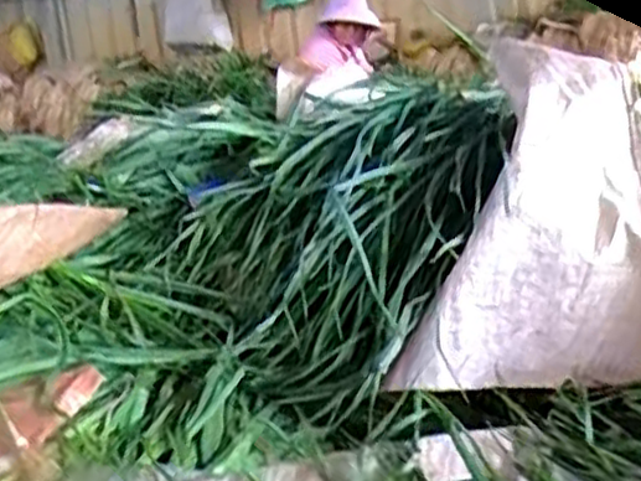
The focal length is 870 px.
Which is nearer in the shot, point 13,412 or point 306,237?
point 13,412

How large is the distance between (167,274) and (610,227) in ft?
1.742

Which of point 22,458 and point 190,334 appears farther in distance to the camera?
point 190,334

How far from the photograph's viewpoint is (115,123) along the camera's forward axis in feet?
5.544

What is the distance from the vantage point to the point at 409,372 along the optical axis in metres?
0.938

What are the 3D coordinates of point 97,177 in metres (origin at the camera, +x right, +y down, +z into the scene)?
(-0.296, -0.083, 1.151)

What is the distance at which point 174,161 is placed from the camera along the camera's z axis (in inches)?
49.62

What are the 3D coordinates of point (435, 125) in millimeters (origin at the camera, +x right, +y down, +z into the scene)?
(156, -156, 1185)

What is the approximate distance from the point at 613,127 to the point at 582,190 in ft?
0.359

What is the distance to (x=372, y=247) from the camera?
3.389 ft

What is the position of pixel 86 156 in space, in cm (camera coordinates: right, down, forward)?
(-42.0, -15.0, 155.5)

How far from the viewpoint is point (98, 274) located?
1039 millimetres

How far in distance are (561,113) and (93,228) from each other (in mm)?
565

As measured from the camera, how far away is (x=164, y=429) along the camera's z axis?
0.820 m

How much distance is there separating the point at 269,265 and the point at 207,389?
0.230m

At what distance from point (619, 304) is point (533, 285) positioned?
99 mm

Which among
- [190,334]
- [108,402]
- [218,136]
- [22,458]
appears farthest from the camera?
[218,136]

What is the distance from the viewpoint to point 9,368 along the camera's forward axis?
2.847 feet

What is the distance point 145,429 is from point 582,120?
0.618m

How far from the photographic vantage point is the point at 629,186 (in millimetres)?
1022

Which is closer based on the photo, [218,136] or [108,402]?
[108,402]

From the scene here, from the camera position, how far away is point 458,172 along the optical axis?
41.40 inches

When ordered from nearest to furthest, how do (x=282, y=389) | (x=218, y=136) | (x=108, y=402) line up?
1. (x=108, y=402)
2. (x=282, y=389)
3. (x=218, y=136)
